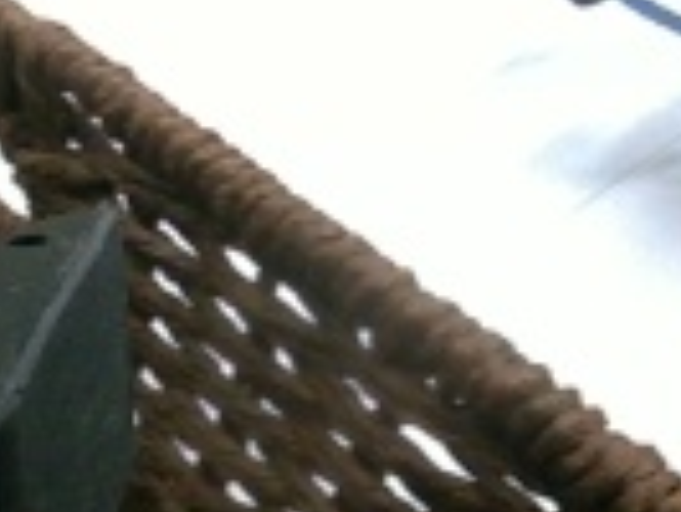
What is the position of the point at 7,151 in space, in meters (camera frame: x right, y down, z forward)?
(-0.058, -0.018, 0.200)

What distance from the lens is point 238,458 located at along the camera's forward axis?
0.597 ft

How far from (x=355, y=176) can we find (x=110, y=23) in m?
0.11

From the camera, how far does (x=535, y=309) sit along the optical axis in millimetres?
309

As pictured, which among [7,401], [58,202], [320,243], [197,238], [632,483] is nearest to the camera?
[7,401]

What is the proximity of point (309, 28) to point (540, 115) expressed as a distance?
0.09 metres

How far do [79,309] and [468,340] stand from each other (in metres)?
0.06

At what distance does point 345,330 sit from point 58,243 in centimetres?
5.6

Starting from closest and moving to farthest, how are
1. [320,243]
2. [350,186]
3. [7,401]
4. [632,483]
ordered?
[7,401] < [632,483] < [320,243] < [350,186]

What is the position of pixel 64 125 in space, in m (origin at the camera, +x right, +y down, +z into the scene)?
(-0.045, -0.021, 0.185)

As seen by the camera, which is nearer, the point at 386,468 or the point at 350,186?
the point at 386,468

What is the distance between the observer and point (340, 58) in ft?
1.27

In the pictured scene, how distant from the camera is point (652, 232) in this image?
0.34 m

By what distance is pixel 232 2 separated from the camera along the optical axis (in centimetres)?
40.5

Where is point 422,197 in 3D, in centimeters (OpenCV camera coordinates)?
(2.5, -1.7, 33.9)

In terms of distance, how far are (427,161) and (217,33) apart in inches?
3.58

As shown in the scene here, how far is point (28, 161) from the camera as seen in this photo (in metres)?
0.20

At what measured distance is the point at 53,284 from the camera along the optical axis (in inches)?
3.72

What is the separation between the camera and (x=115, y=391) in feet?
0.34

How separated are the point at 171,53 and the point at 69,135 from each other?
199mm

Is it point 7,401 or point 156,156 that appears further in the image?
point 156,156

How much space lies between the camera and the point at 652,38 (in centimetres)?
41.8

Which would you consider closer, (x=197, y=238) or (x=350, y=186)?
(x=197, y=238)
